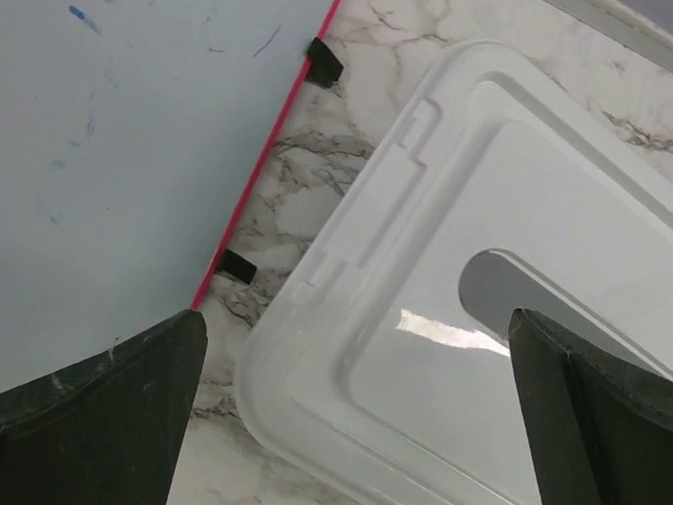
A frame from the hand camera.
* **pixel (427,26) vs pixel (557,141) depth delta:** 162 mm
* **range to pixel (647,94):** 467 mm
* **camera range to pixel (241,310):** 366 mm
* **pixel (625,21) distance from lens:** 472 mm
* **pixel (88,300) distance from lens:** 277 mm
